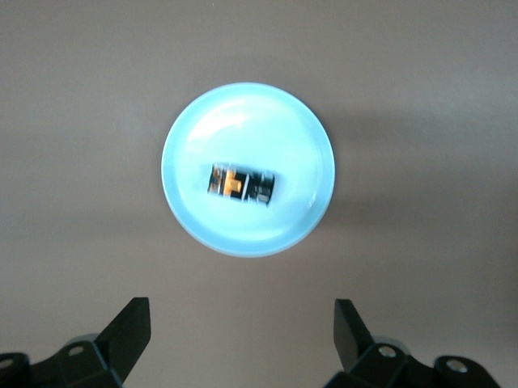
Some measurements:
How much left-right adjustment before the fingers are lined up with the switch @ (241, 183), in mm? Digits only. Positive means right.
-10

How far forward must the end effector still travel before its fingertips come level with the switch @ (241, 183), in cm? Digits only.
16.0

